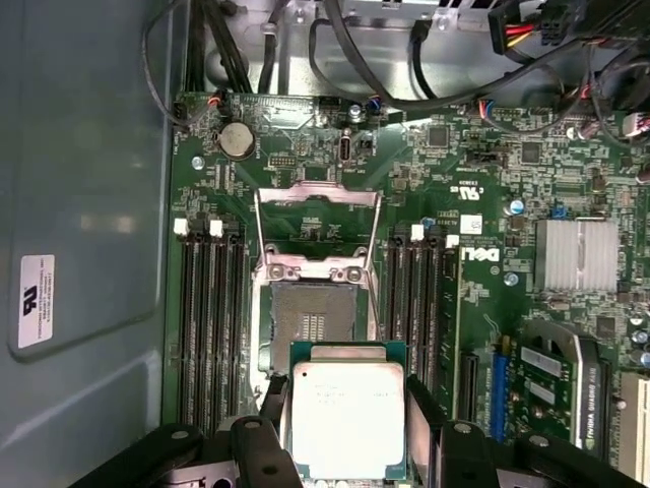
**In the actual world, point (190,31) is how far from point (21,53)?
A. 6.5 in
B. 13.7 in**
A

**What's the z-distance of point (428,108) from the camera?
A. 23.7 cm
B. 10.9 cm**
A

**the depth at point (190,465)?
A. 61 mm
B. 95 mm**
B

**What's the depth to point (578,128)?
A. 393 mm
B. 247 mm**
B

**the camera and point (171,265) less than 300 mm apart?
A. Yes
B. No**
A

